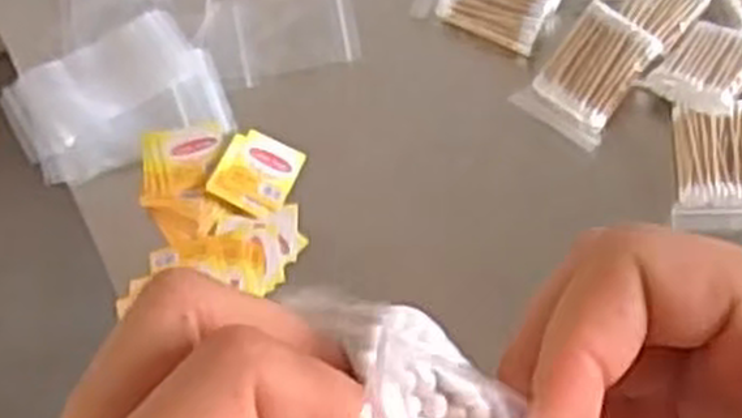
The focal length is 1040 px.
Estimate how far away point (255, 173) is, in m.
0.66
